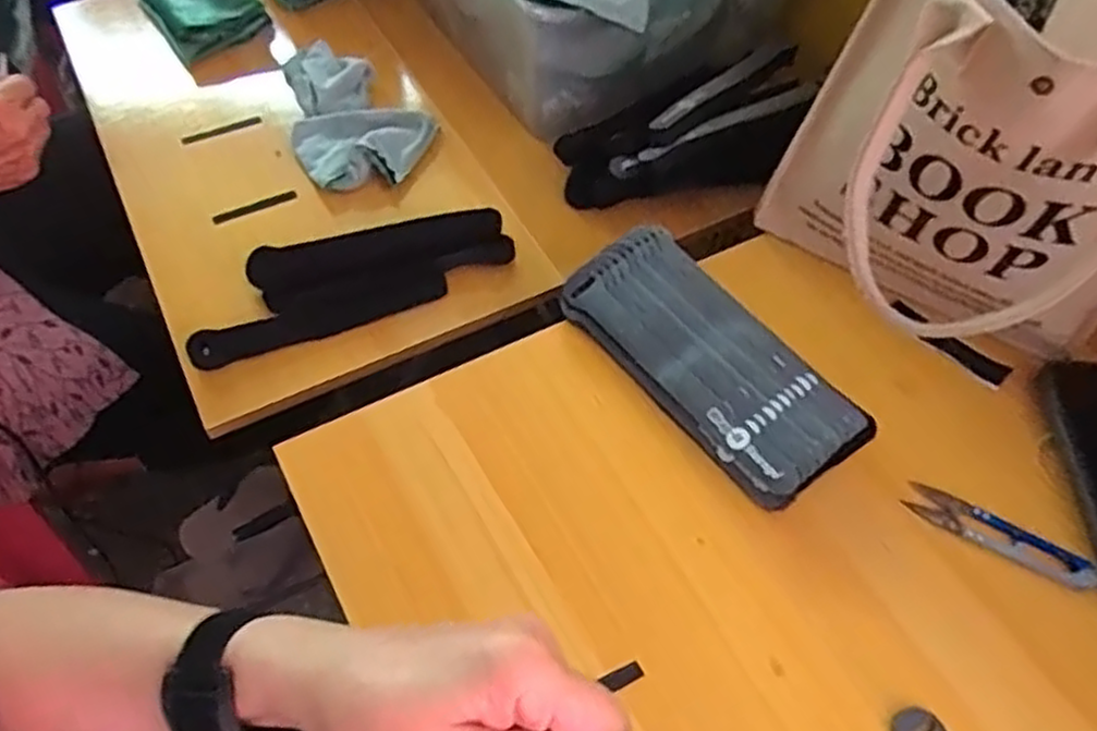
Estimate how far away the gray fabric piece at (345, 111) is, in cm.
72.4
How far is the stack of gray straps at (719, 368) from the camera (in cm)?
51.3
